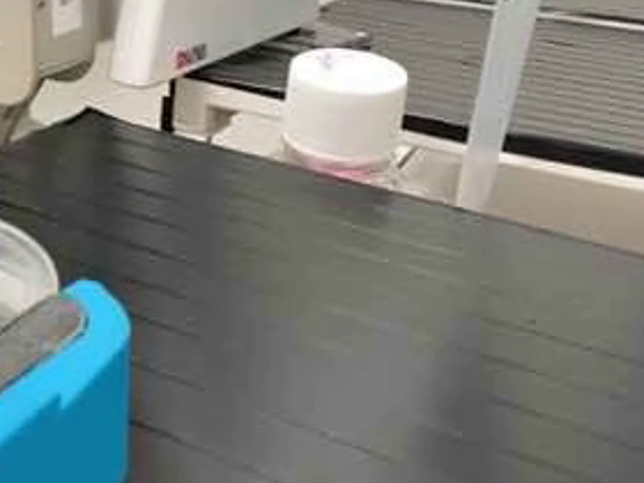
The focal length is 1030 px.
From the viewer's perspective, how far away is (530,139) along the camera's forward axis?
39.6 centimetres

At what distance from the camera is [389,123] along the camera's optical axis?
1.107 feet

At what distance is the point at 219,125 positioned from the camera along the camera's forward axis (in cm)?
40.6

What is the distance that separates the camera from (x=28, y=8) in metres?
0.346

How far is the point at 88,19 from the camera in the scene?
380 millimetres

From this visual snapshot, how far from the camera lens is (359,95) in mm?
327

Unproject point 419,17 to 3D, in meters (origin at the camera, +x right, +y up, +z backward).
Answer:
(0.056, 0.130, -0.604)

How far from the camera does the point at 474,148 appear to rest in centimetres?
34.6

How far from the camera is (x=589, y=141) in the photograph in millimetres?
394

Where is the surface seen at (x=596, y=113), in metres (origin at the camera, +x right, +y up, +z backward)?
(0.112, 0.052, -0.436)

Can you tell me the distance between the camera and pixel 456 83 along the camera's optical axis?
1.524 ft

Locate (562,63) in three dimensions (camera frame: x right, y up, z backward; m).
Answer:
(0.117, 0.088, -0.520)
